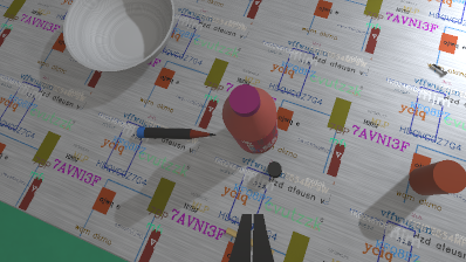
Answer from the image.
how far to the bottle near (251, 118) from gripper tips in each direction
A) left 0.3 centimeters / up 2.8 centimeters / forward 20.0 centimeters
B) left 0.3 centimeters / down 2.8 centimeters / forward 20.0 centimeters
A
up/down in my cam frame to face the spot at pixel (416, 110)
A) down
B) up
B
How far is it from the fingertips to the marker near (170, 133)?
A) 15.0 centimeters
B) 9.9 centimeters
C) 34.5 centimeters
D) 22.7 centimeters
C
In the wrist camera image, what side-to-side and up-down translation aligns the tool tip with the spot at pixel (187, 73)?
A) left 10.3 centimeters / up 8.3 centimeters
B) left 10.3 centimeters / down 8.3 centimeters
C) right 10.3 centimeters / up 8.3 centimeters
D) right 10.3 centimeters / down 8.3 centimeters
A
